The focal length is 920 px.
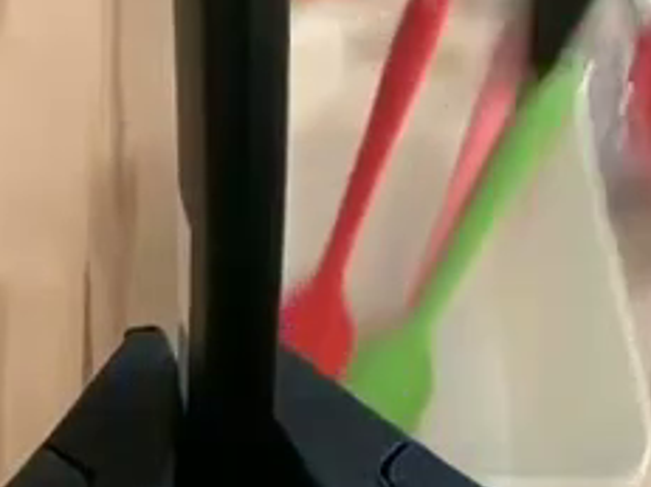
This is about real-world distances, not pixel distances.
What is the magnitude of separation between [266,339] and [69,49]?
39.4cm

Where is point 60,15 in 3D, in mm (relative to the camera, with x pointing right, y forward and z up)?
(-133, 445, 116)

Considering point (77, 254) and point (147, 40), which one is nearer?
point (77, 254)

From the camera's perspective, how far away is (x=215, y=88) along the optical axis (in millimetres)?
70

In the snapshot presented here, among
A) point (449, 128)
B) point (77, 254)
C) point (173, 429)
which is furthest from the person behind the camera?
point (449, 128)

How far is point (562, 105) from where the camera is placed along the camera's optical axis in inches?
16.30

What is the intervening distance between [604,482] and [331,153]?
0.188m

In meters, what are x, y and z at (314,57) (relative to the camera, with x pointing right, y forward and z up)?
(-0.007, 0.413, 0.082)

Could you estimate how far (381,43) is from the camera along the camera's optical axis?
0.416 m

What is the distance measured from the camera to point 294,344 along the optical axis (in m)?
0.384

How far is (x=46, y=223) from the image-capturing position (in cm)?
39.7

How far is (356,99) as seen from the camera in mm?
438

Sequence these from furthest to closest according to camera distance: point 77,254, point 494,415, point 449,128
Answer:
point 449,128, point 494,415, point 77,254

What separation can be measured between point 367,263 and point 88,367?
0.451 feet

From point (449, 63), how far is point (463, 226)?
12.6 centimetres

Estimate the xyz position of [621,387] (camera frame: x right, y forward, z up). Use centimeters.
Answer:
(10.6, 37.0, -5.3)

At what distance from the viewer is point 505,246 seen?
444 millimetres

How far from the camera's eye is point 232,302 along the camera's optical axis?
0.077 metres

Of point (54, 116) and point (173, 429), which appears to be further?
point (54, 116)

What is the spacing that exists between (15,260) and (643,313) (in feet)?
0.991

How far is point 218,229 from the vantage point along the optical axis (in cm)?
7.5

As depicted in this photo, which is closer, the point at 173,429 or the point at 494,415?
the point at 173,429

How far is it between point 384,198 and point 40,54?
18.1 cm
